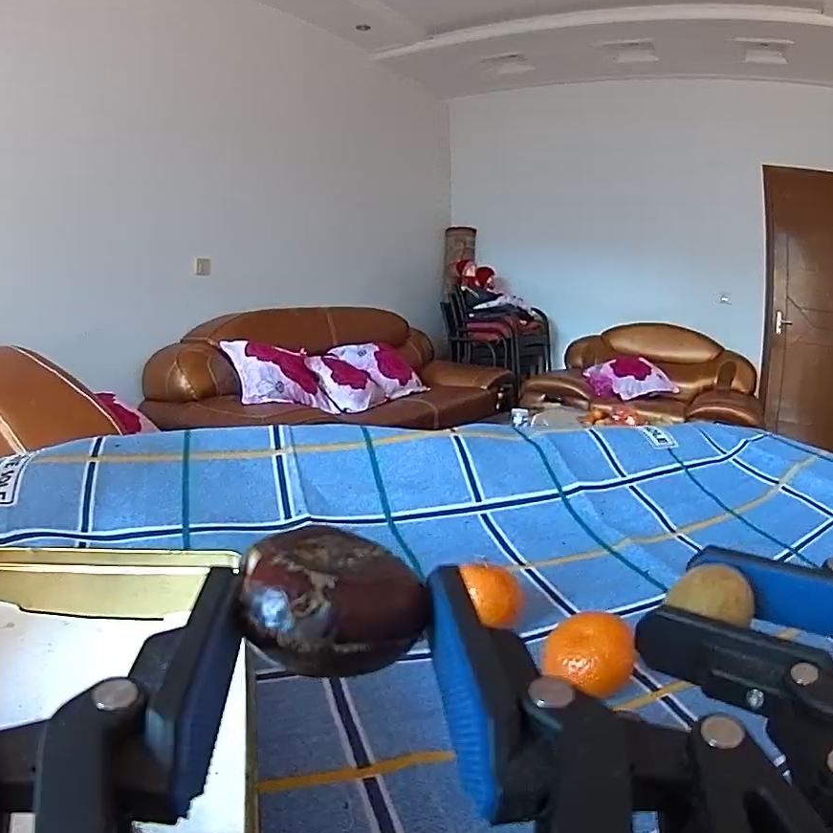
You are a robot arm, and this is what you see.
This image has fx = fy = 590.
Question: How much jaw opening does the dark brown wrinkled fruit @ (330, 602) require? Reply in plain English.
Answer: The estimated width of the dark brown wrinkled fruit @ (330, 602) is 3.6 cm.

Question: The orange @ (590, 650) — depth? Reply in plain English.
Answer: Relative to the camera, the orange @ (590, 650) sits at a depth of 24.1 cm.

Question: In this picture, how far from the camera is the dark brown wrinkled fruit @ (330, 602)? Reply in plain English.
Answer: The range from the camera to the dark brown wrinkled fruit @ (330, 602) is 10.3 cm.

